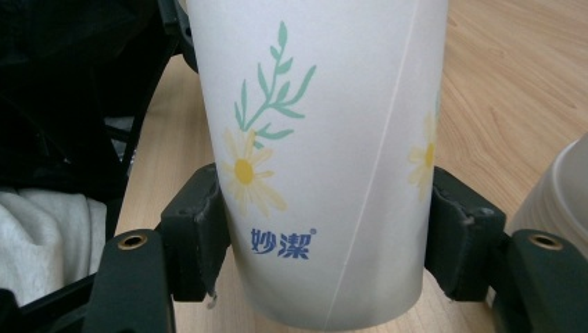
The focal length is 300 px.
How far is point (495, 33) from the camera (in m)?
0.348
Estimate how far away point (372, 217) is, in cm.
6.6
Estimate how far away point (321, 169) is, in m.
0.062
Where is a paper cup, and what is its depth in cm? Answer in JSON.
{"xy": [321, 68], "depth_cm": 5.6}
